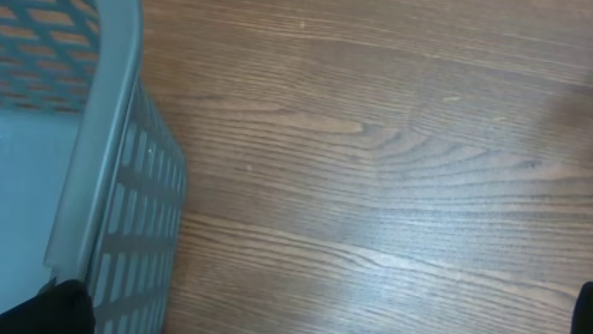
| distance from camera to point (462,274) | 0.437 m |
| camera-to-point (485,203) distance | 0.449 m |
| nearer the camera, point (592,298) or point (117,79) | Point (592,298) |
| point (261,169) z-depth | 0.466 m |
